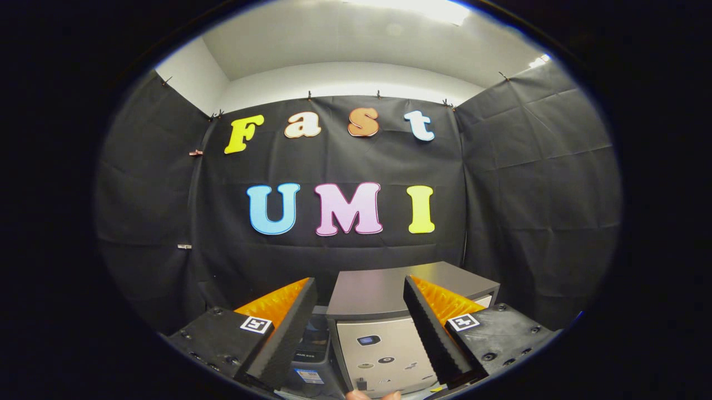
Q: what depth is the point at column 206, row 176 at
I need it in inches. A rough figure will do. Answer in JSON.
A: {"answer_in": 34}
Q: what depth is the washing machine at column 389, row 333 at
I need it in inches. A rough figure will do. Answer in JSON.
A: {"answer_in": 11}
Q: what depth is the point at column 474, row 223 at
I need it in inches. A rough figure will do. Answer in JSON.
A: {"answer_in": 37}
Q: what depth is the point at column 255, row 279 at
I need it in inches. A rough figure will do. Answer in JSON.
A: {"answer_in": 33}
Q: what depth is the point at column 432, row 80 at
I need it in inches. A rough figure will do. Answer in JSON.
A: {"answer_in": 45}
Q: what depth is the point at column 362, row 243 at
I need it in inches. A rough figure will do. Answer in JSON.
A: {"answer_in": 37}
